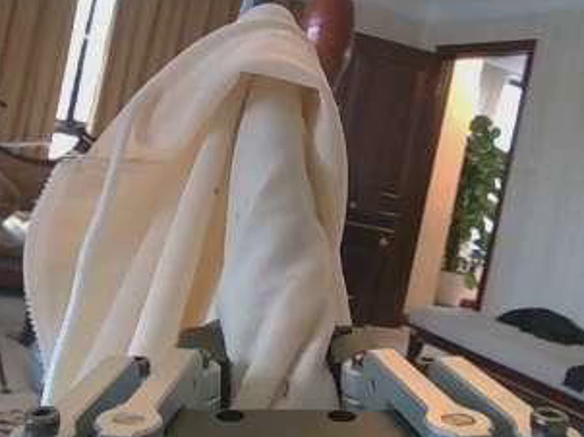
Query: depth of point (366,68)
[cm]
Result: 535.5 cm
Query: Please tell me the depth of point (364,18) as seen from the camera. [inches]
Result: 213.5 in
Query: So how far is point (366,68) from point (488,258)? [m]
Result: 1.552 m
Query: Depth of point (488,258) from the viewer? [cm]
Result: 490.8 cm
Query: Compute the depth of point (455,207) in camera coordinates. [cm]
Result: 614.0 cm
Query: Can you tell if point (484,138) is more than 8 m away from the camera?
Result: no
